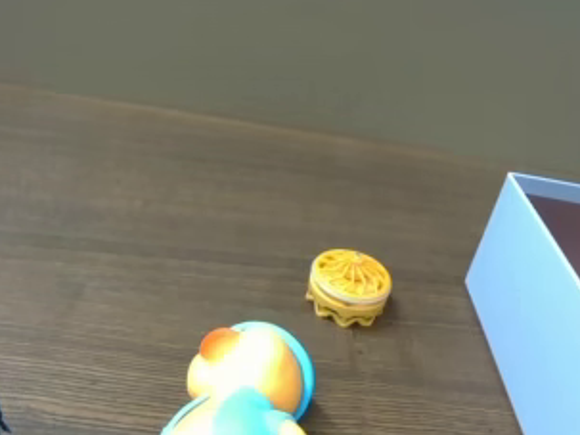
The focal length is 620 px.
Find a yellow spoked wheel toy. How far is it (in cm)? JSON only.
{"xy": [349, 278], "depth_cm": 38.4}
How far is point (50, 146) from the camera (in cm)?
50.3
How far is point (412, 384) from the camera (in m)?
0.348
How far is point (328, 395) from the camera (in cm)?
33.0
